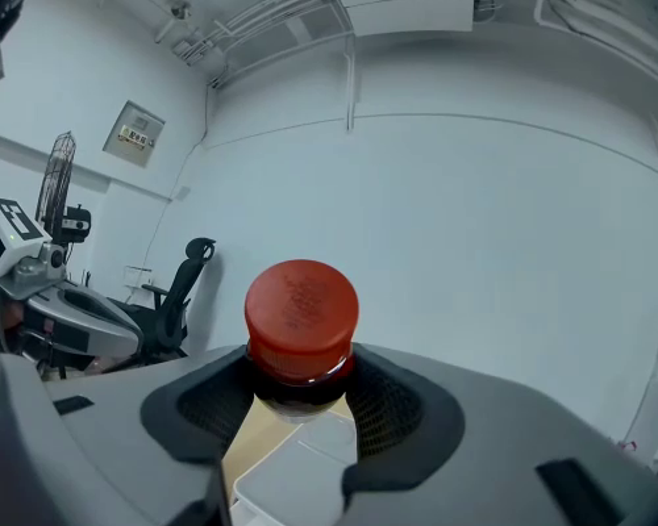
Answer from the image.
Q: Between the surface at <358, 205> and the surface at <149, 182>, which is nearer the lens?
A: The surface at <358, 205>
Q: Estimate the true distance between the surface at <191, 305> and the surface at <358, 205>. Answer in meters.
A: Approximately 1.57 metres
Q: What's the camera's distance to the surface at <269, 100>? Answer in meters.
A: Approximately 1.40 metres
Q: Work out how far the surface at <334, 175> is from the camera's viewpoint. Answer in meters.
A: Approximately 1.11 metres
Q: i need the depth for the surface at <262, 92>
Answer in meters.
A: Approximately 1.44 metres
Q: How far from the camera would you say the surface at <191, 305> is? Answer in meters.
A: Approximately 1.47 metres
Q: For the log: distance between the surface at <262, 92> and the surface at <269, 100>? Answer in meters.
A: Approximately 0.20 metres
